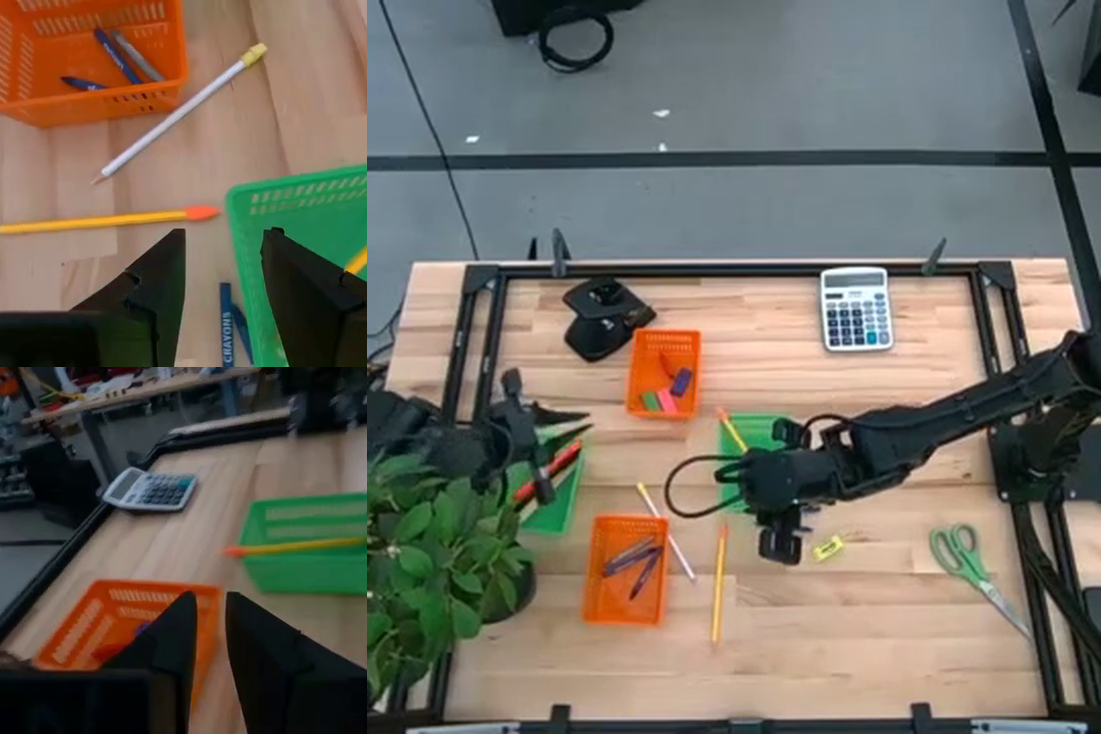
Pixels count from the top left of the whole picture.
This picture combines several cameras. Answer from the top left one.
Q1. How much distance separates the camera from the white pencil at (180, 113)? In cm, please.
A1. 27.0 centimeters or so.

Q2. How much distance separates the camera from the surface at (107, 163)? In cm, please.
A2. 27.1 centimeters or so.

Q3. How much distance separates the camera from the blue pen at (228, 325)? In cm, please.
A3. 22.3 centimeters or so.

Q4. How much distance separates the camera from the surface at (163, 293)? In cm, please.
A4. 6.6 centimeters or so.

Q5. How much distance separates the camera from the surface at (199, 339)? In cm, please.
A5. 22.8 centimeters or so.

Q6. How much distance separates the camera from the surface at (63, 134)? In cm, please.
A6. 28.3 centimeters or so.

